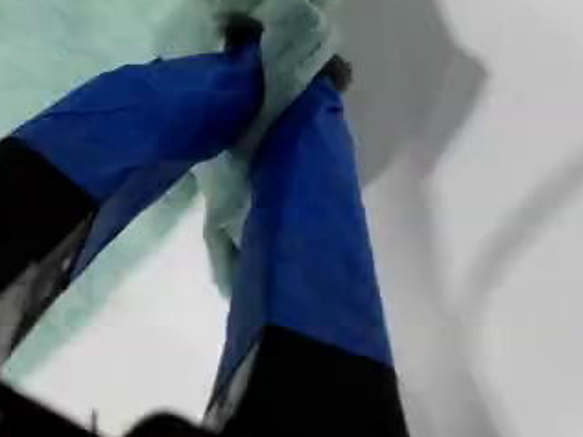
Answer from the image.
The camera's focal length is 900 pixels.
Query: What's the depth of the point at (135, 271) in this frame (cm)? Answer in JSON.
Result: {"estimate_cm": 28.7}
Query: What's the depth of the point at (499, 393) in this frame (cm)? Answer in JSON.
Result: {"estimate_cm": 25.7}
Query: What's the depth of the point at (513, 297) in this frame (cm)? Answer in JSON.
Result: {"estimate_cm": 24.8}
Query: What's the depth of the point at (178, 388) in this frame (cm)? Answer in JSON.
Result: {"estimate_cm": 29.3}
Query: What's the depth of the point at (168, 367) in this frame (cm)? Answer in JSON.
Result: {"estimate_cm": 29.2}
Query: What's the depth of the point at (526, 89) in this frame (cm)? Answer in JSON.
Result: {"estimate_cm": 22.8}
